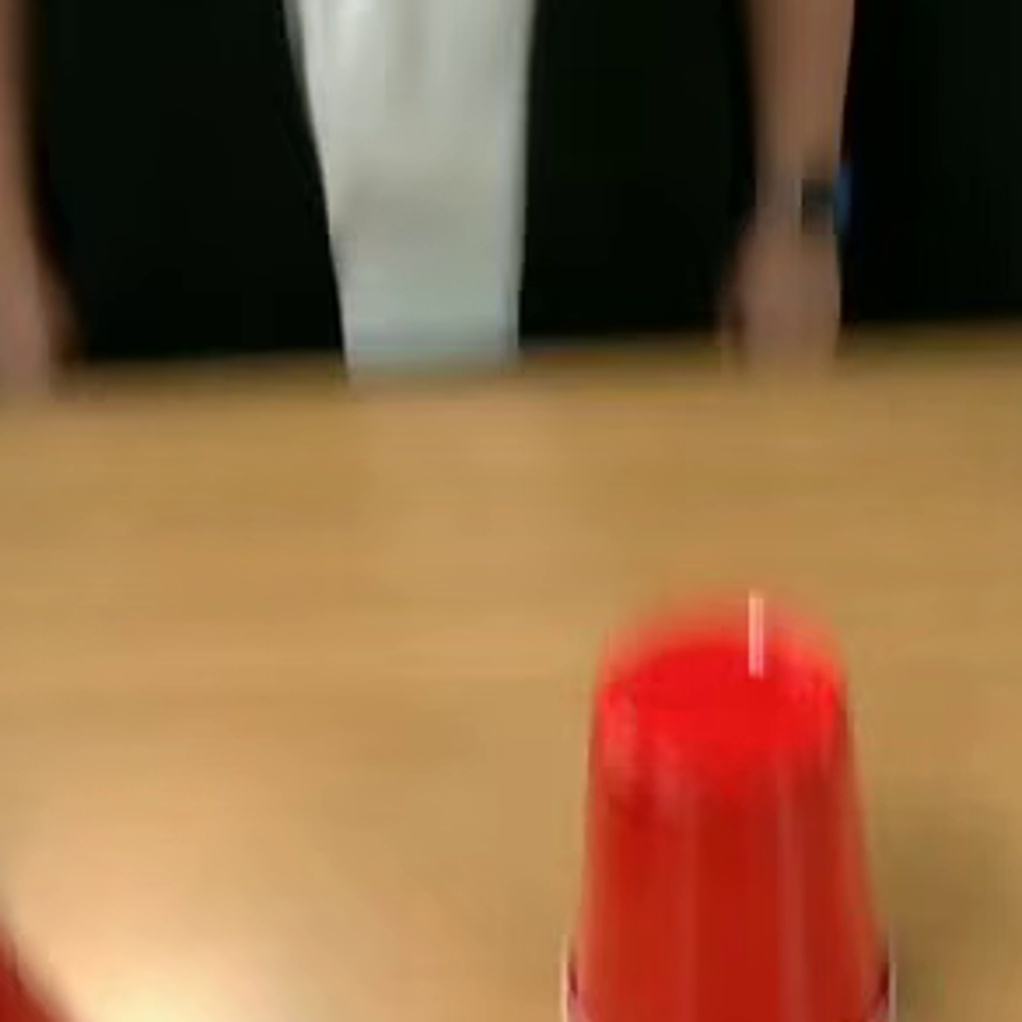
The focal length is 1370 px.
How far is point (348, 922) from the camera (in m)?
0.426
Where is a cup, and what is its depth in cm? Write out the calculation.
Location: (729, 999)
Edges: (581, 889), (861, 843)
Apparent span = √((861 − 581)² + (889 − 843)²) = 284 px
True span ≈ 7.4 cm
Depth = focal length × true span / apparent span = 1370 × 7.4 / 284 = 35.7 cm
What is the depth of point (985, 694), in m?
0.484
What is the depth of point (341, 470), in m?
0.639
